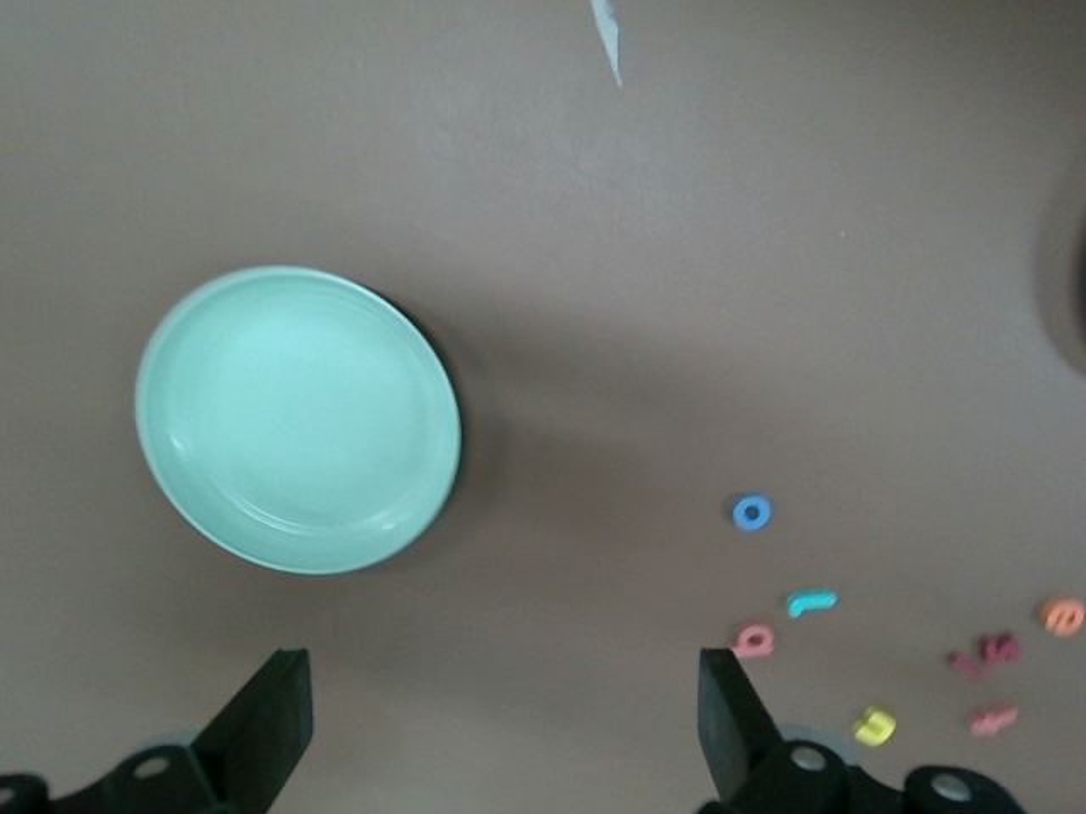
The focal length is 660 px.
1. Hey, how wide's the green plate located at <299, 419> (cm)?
About 20.0 cm
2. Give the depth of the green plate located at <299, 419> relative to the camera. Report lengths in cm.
About 42.6 cm
